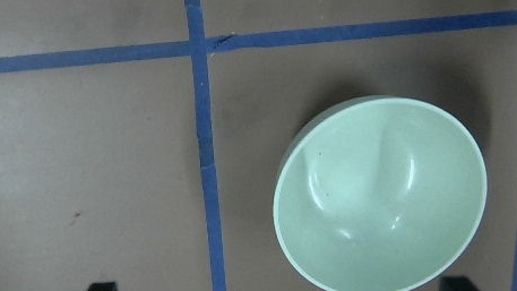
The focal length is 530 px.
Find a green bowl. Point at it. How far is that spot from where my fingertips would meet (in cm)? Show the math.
Where the fingertips would meet: pixel (275, 290), depth ≈ 16.0 cm
Green bowl: pixel (381, 190), depth ≈ 37.3 cm
Forward = object depth − fingertip depth = 37.3 − 16.0 = 21.3 cm
Right of the fingertips ≈ 9.1 cm
Down from the fingertips ≈ 0.6 cm
Distance = √(forward² + right² + down²) = √(21.3² + 9.1² + 0.6²) = 23.2 cm
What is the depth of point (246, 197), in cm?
37.4
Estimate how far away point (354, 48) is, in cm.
34.9
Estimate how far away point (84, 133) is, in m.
0.348
